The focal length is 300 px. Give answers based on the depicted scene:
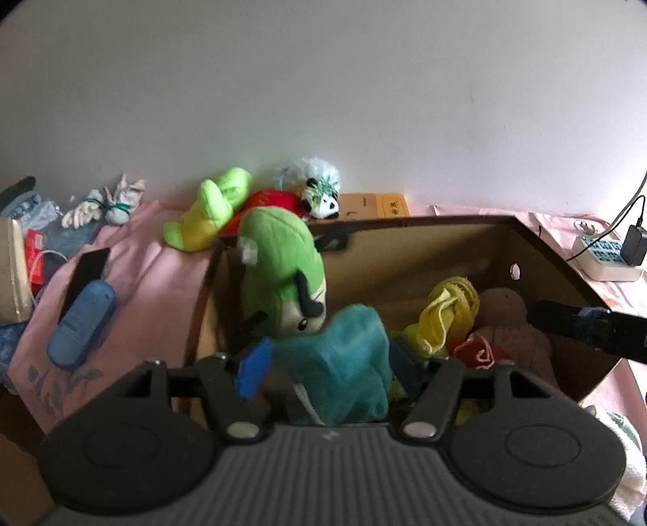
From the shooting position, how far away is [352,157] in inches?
20.31

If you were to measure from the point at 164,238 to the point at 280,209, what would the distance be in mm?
326

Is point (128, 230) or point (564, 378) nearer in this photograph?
point (564, 378)

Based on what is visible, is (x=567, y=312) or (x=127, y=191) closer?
(x=567, y=312)

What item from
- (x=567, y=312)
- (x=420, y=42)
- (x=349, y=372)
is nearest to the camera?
(x=567, y=312)

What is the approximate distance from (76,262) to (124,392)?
53.1cm

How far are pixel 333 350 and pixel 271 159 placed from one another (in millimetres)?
440

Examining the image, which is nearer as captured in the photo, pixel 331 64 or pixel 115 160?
pixel 331 64

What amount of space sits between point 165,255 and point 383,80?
45.5cm

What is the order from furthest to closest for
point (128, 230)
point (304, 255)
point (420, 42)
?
point (128, 230) → point (420, 42) → point (304, 255)

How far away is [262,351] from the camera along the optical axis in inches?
4.76

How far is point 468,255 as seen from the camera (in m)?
0.320

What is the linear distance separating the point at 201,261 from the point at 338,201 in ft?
0.847

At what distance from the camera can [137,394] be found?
0.071 m

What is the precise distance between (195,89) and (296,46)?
20.0 centimetres

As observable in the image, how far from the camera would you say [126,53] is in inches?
14.66

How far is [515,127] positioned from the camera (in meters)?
0.445

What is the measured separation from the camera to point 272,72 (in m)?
0.425

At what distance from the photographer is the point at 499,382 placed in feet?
0.240

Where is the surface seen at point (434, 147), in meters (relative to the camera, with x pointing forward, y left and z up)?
(0.492, -0.181, 0.220)

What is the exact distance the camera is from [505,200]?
1.760ft

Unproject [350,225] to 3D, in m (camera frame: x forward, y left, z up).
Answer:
(0.277, -0.016, 0.040)

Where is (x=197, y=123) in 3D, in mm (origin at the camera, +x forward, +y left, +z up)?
(480, 257, 276)
